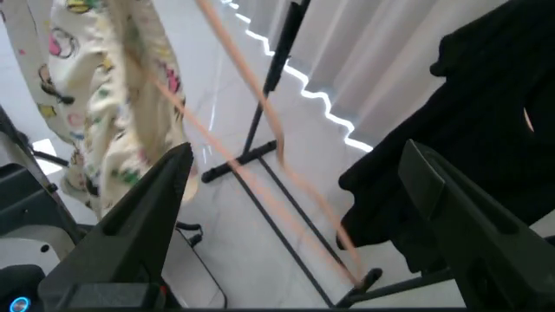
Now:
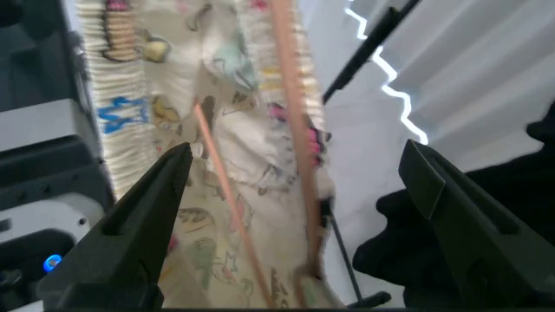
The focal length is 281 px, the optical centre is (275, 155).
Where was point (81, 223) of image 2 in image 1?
[43, 251]
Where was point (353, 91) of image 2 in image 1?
[278, 101]
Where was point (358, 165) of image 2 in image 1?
[304, 164]
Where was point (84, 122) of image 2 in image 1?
[20, 151]
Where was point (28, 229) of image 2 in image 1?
out of view
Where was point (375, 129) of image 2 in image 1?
[308, 129]
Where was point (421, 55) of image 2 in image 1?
[324, 56]
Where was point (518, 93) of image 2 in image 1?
[406, 63]
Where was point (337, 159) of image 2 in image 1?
[284, 165]
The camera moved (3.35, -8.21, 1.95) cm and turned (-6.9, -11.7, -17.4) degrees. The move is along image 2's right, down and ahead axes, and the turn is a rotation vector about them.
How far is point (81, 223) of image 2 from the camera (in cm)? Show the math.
In image 1: (43, 251)
Lens distortion: small
Corrected for the turn = (43, 251) rotated by (6.9, 11.7, 17.4) degrees = (119, 151)
Parallax in y = 151 − 223 = -72 px
Pixels from centre = 151 − 155 = -4 px
Depth = (focal length × move down − pixels from centre × move ahead) ÷ parallax = (281 × (-8.21) − (-4) × 1.95) ÷ (-72) = (-2307.01 − (-7.8)) ÷ (-72) = -2299.21 ÷ (-72) = 31.9 cm
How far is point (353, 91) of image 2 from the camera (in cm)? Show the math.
In image 1: (278, 101)
Lens distortion: small
Corrected for the turn = (278, 101) rotated by (6.9, 11.7, 17.4) degrees = (359, 76)
Parallax in y = 76 − 91 = -15 px
Pixels from centre = 76 − 155 = -79 px
Depth = (focal length × move down − pixels from centre × move ahead) ÷ parallax = (281 × (-8.21) − (-79) × 1.95) ÷ (-15) = (-2307.01 − (-154.05)) ÷ (-15) = -2152.96 ÷ (-15) = 143.5 cm
